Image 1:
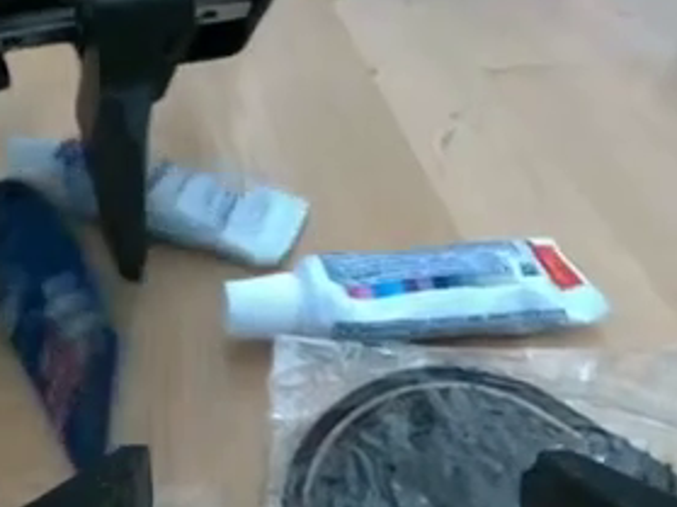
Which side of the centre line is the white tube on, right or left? Right.
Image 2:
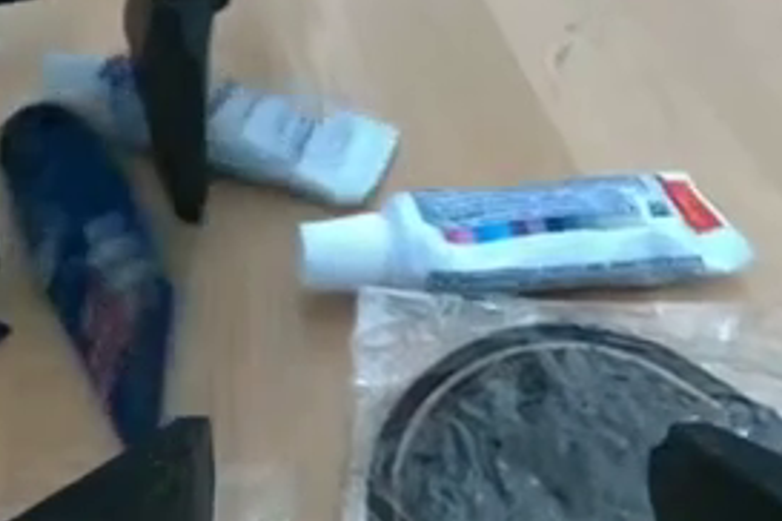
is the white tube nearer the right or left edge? Right.
